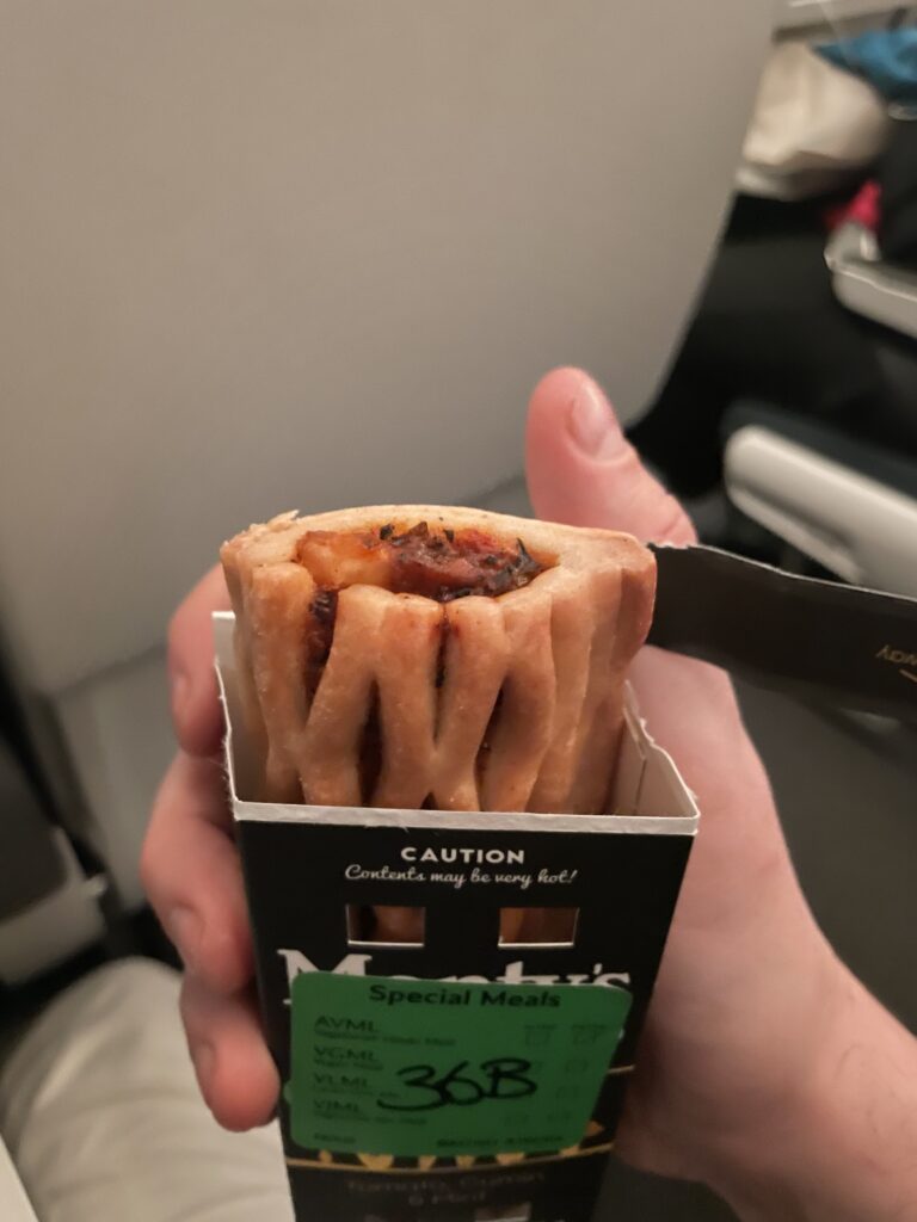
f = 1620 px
Looking at this picture, how long is the green sticker label?
(A) 5 cm
(B) 12 cm
(A)
Which of the baked pastry and the green sticker label is at the greater distance from the camera?
(A) the baked pastry
(B) the green sticker label
(B)
Determine whether the baked pastry is narrower than 3 cm.
(A) No
(B) Yes
(A)
